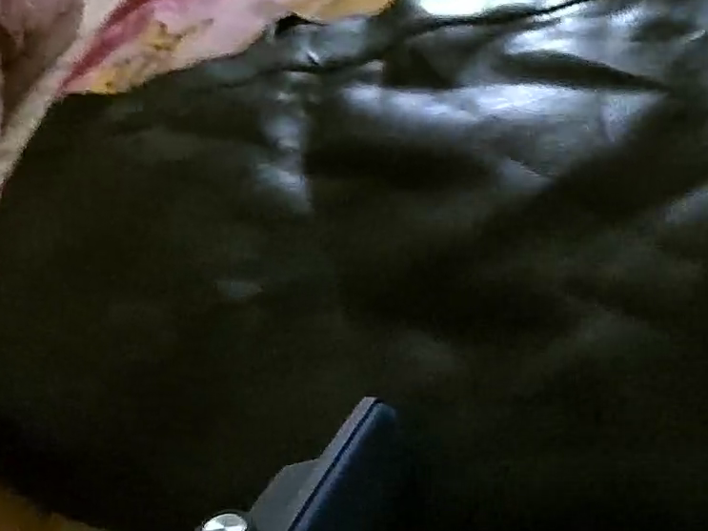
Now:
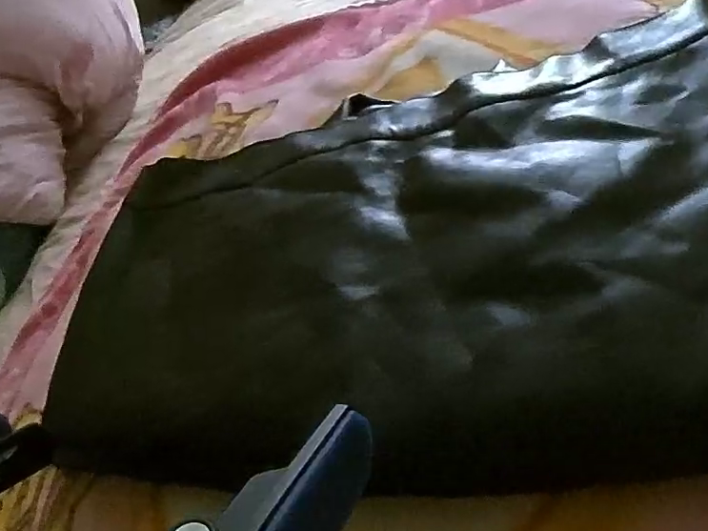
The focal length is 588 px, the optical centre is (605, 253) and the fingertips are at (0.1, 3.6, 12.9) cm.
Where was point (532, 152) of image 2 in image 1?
[483, 98]
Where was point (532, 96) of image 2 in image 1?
[490, 21]
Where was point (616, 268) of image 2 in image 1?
[598, 289]
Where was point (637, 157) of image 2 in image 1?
[630, 119]
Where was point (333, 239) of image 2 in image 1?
[221, 207]
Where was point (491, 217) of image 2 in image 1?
[420, 193]
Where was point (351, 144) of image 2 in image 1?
[262, 76]
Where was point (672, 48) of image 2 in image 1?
out of view
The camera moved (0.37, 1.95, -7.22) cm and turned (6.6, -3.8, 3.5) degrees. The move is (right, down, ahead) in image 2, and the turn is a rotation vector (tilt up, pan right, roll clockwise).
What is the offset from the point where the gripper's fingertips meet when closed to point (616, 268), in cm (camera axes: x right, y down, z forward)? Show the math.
Same point in image 1: (598, 289)
Lens distortion: small
Without the rotation = (598, 289) rotated by (-6.6, 3.8, -3.5) degrees = (642, 357)
Parallax in y = 357 − 268 = 89 px
Pixels from centre = 357 − 253 = 104 px
Depth = (focal length × move down − pixels from centre × move ahead) ÷ parallax = (588 × 1.95 − 104 × (-7.22)) ÷ 89 = (1146.6 − (-750.88)) ÷ 89 = 1897.48 ÷ 89 = 21.3 cm
Right of the camera = (x − centre x) × depth ÷ focal length = (616 − 605) × 21.3 ÷ 588 = 0.4 cm
Down from the camera = (y − centre y) × depth ÷ focal length = (268 − 253) × 21.3 ÷ 588 = 0.5 cm
Offset = (right, down, depth) − fingertips = (0.4, 0.5, 21.3) − (0.1, 3.6, 12.9) = (0.3, -3.1, 8.4) cm
Between the fingers? no
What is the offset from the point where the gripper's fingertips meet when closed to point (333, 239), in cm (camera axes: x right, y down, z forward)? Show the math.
Same point in image 1: (221, 207)
Lens distortion: too large to triangulate
Estimated depth ≈ 26.1 cm
Right of the camera ≈ -13.1 cm
Down from the camera ≈ -0.7 cm
Offset = (right, down, depth) − fingertips = (-13.1, -0.7, 26.1) − (0.1, 3.6, 12.9) = (-13.2, -4.3, 13.2) cm
Between the fingers? no
